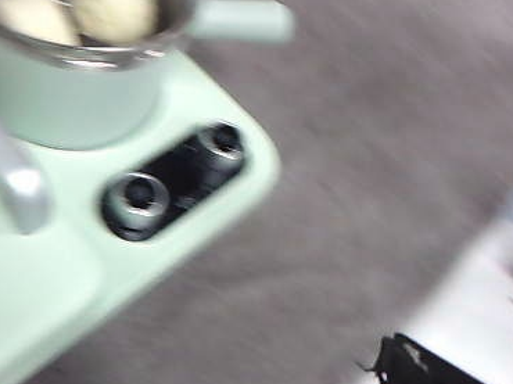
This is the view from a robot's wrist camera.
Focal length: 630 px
In this image, is the steamer at <64, 96> less than 18 centimetres from the tips of the fingers?

nope

